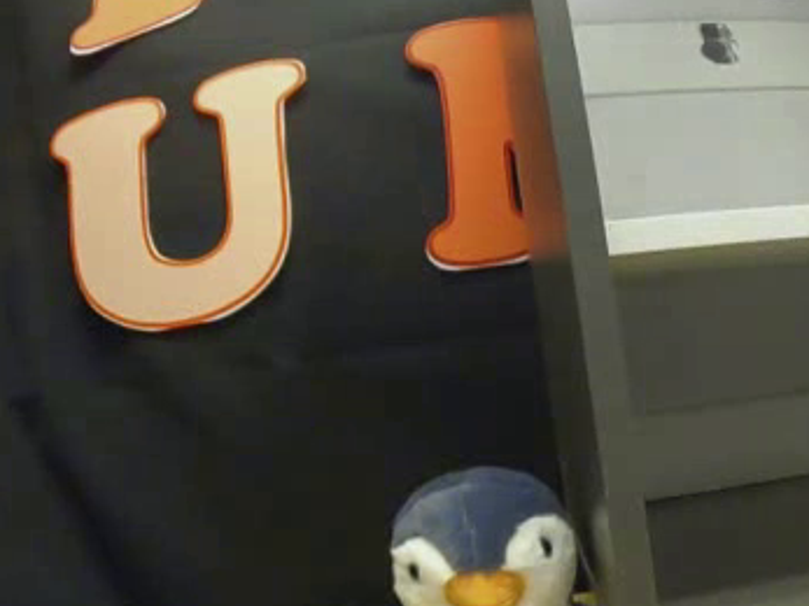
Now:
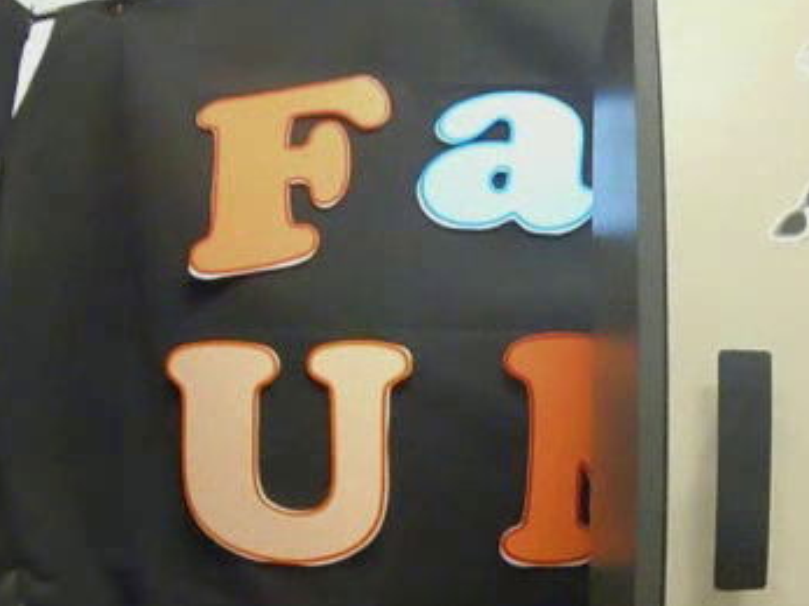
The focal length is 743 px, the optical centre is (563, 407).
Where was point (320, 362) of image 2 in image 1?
[207, 95]
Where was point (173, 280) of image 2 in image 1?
[55, 67]
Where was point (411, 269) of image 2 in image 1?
[301, 1]
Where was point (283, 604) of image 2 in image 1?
[189, 382]
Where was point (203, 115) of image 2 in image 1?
out of view
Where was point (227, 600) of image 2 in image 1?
[130, 396]
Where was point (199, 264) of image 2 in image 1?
[80, 43]
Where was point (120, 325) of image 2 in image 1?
[3, 125]
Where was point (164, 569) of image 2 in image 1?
[62, 380]
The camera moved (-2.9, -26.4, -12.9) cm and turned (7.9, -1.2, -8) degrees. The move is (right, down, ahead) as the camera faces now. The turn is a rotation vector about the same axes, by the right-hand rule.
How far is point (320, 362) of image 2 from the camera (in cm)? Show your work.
Same point in image 1: (207, 95)
Lens distortion: too large to triangulate
Estimated depth: about 86.9 cm
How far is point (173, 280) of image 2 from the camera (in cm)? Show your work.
Same point in image 1: (55, 67)
Lens distortion: too large to triangulate
Estimated depth: about 88.0 cm
